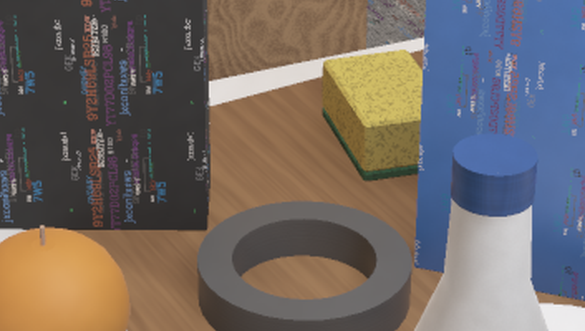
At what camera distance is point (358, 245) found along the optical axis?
101.3 centimetres

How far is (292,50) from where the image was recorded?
4.799ft

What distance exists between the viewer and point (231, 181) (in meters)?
1.100

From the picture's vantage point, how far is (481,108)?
96.1 cm

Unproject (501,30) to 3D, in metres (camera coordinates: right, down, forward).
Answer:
(0.103, -0.067, 0.935)

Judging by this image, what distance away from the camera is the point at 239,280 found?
969mm

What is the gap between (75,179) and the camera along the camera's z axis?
3.396ft

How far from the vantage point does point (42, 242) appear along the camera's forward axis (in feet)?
2.963

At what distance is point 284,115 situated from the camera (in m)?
1.168

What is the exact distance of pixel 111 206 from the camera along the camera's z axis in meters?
1.044
